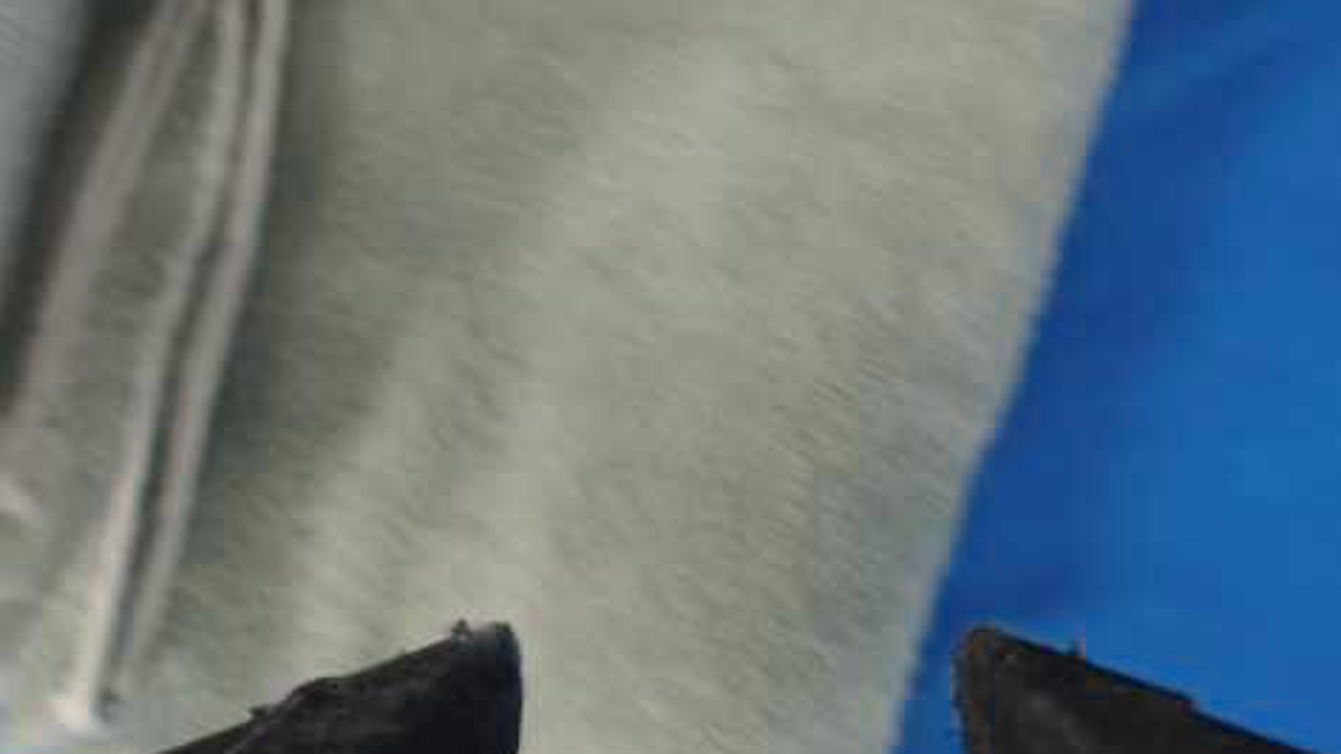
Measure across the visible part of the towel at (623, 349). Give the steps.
Real span ≈ 17.6 cm
Endpoints: (73, 187), (976, 453)
Span in pixels = sqrt((976 - 73)^2 + (453 - 187)^2) = 941 px
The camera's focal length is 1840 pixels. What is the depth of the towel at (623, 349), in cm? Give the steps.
Distance from the camera = focal length * real span / span in pixels = 1840 * 17.6 / 941 = 34.4 cm
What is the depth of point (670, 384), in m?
0.319
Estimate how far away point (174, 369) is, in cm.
32.7
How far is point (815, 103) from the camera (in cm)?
32.3
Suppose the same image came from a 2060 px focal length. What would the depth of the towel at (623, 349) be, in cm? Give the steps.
Distance from the camera = focal length * real span / span in pixels = 2060 * 17.6 / 941 = 38.5 cm
